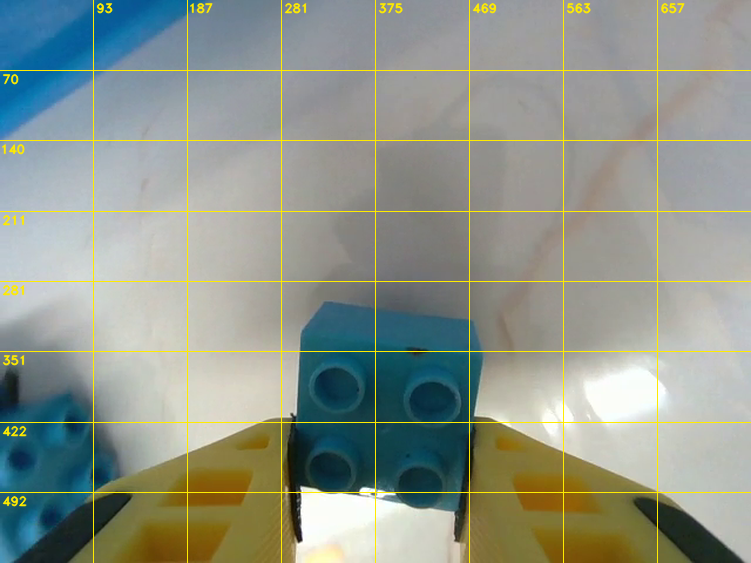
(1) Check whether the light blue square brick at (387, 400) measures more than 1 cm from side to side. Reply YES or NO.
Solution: YES
